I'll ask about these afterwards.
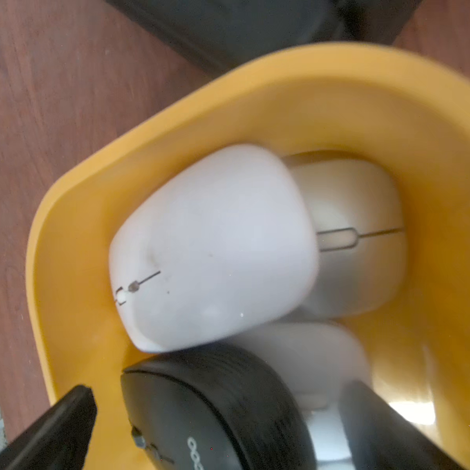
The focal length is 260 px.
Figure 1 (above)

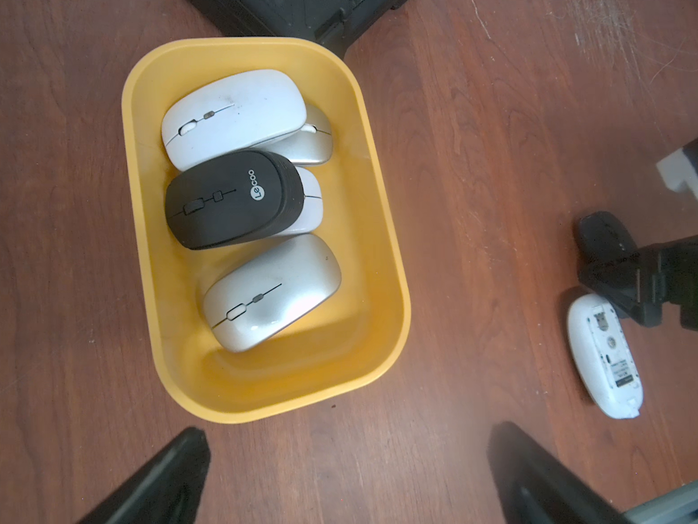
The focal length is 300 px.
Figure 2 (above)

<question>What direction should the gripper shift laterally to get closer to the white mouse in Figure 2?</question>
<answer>Right</answer>
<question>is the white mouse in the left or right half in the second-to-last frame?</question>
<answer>Right</answer>
